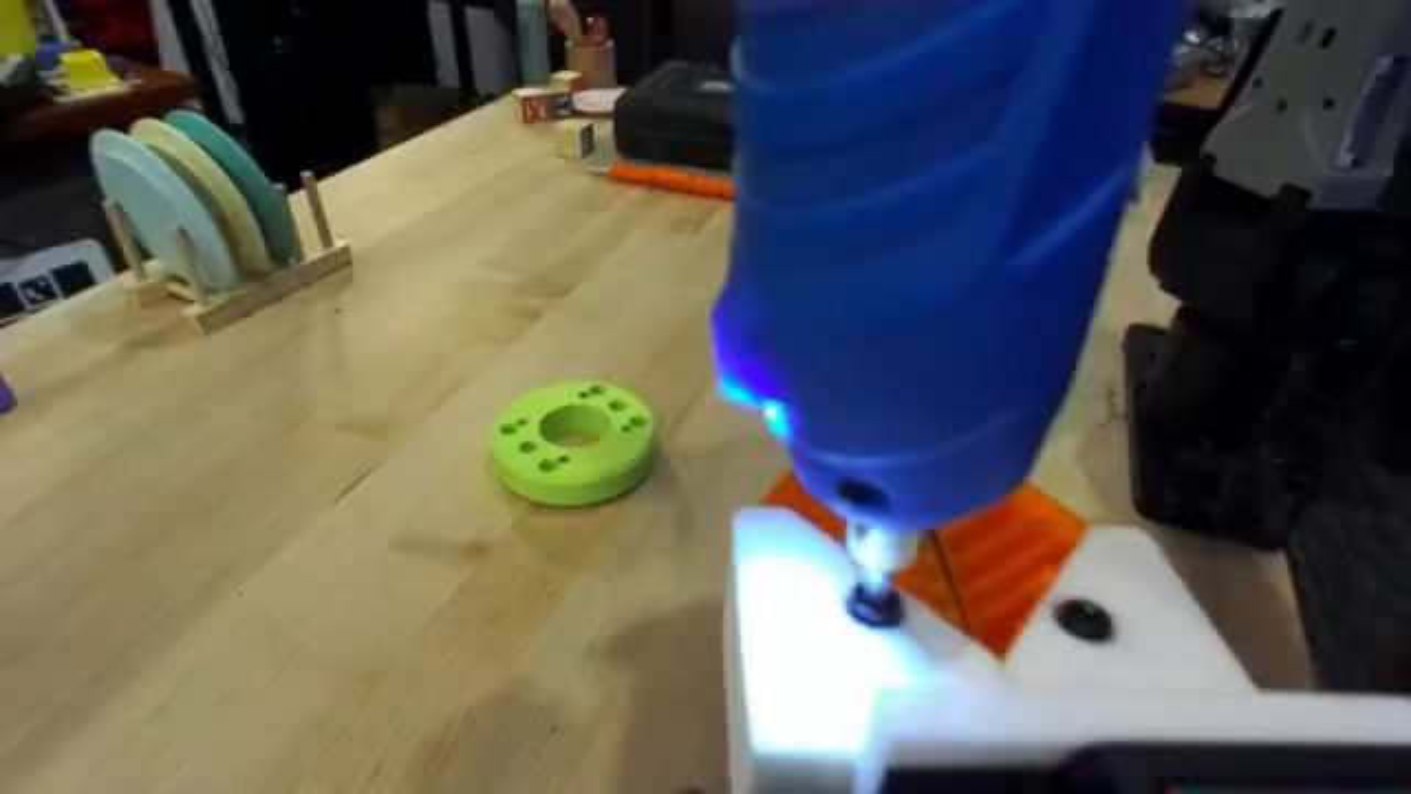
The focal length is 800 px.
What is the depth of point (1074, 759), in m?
0.103
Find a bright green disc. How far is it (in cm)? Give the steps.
Pixel: (576, 431)
Edge pixels: (490, 443), (653, 443)
Span in the image = 653 - 490 = 163 px
True span ~ 8.5 cm
Depth = focal length * true span / span in the image = 800 * 8.5 / 163 = 41.7 cm
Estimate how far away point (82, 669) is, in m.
0.328
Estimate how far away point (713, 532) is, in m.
0.400
